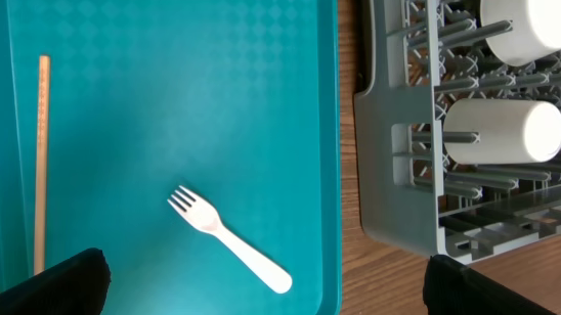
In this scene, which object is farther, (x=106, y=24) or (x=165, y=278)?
(x=165, y=278)

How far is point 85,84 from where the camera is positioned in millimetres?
268

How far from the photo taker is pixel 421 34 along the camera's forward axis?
0.971 feet

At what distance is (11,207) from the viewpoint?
9.88 inches

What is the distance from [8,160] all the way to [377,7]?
350 mm

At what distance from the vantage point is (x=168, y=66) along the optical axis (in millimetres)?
293

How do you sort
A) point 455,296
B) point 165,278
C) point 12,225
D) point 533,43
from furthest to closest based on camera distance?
1. point 533,43
2. point 165,278
3. point 12,225
4. point 455,296

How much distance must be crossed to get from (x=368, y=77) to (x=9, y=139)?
0.329 m

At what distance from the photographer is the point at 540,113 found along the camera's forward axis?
12.31 inches

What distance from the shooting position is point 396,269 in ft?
1.383

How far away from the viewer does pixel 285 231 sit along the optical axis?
0.352 metres

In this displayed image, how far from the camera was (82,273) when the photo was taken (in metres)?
0.081

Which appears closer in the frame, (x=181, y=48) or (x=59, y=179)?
(x=59, y=179)

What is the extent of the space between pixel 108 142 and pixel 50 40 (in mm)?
93

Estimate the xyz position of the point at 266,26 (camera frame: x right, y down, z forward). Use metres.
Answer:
(-0.014, -0.131, 0.326)

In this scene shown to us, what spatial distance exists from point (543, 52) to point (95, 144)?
0.459 m

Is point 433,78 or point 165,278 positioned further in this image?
point 165,278

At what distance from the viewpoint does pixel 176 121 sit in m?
0.299

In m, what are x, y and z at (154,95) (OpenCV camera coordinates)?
(-0.113, -0.055, 0.290)

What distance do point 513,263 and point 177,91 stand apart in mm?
539

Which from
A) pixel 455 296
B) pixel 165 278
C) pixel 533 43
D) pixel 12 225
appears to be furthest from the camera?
pixel 533 43

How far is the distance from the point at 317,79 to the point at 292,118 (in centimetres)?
5.1

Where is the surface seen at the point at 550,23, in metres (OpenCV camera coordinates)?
(0.275, -0.138, 0.344)
